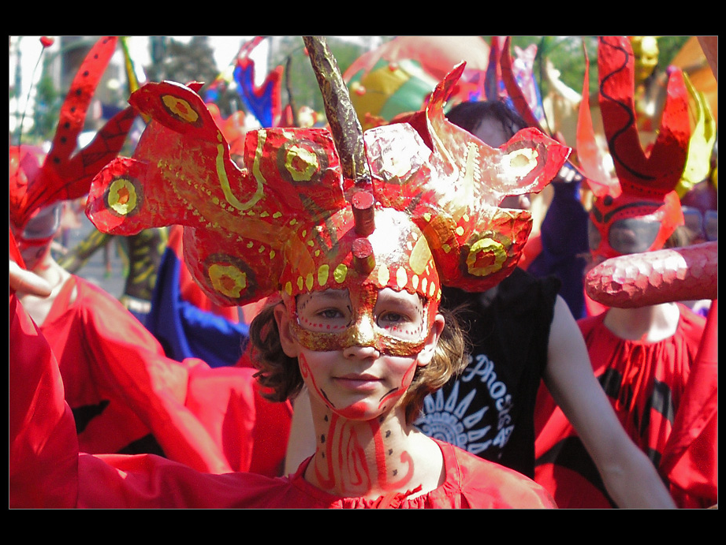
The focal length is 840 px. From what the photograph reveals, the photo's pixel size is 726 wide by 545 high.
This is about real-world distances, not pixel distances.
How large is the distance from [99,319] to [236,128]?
7.79 feet

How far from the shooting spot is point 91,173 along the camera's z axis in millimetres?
2948

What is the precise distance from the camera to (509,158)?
6.70ft

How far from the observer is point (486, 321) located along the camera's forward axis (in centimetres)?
259

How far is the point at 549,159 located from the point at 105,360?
2.09m

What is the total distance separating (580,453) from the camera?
2.92m

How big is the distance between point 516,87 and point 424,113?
1.47 meters

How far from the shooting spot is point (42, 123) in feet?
30.5

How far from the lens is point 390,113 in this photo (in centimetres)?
623

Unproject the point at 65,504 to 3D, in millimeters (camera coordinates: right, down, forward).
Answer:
(-689, 537, 1953)

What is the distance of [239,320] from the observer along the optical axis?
14.0 feet

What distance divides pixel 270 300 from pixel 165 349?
2.09 metres

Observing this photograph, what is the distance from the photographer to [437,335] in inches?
77.4

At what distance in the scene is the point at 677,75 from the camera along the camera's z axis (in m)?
2.99

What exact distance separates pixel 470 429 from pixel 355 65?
4.40m

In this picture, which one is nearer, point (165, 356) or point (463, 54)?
point (165, 356)

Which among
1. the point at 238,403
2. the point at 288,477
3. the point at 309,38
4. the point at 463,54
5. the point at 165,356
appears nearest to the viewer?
the point at 309,38

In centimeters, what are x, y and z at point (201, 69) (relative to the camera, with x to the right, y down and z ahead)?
(-208, -261, 1087)

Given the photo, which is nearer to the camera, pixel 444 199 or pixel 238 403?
pixel 444 199

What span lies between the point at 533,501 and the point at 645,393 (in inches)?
51.2

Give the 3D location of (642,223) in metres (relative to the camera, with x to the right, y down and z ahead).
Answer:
(1.09, -0.19, 3.27)

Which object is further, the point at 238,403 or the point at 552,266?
the point at 552,266

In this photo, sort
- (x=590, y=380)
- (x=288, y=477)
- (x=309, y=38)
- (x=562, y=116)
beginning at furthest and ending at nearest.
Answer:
(x=562, y=116) > (x=590, y=380) > (x=288, y=477) > (x=309, y=38)
